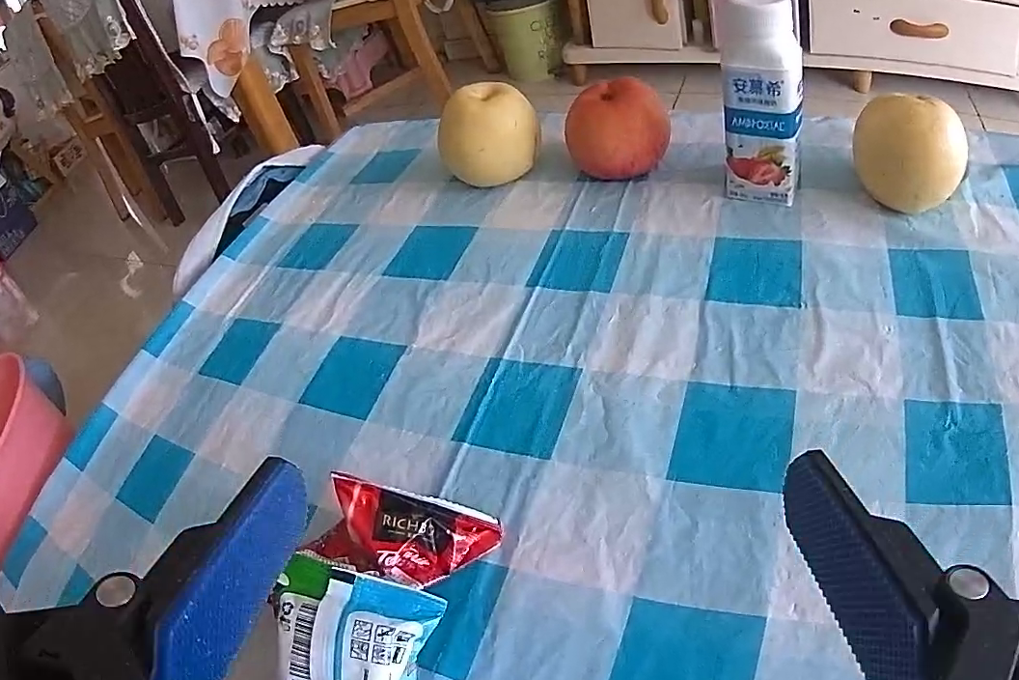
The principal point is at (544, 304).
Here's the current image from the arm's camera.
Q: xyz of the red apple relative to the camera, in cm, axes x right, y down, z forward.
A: (4.7, -12.0, 39.3)
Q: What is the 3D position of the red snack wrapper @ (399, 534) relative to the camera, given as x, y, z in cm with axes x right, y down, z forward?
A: (-6.3, 9.9, 22.8)
